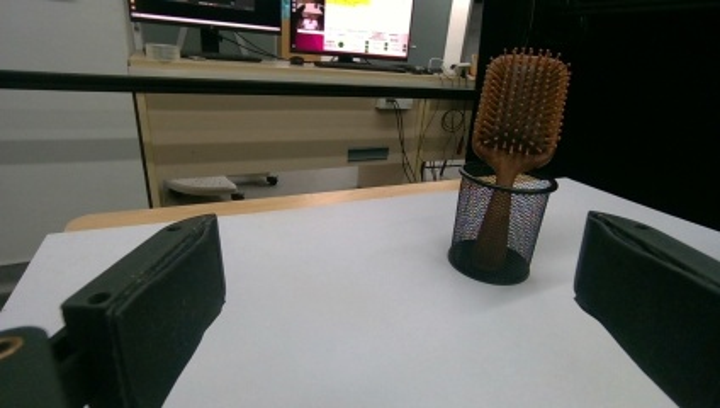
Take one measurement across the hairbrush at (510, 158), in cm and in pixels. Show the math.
Real size ≈ 6.5 cm
Opposite edges: (474, 152), (541, 164)
Size in the image = √((541 − 474)² + (164 − 152)²) = 68 px
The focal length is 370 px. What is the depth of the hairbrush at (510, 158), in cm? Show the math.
Distance = focal length × real size ÷ size in the image = 370 × 6.5 ÷ 68 = 35.4 cm
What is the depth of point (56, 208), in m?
1.188
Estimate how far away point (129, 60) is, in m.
1.136
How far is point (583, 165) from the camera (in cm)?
121.9
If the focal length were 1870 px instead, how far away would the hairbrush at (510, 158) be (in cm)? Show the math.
Distance = focal length × real size ÷ size in the image = 1870 × 6.5 ÷ 68 = 178.8 cm
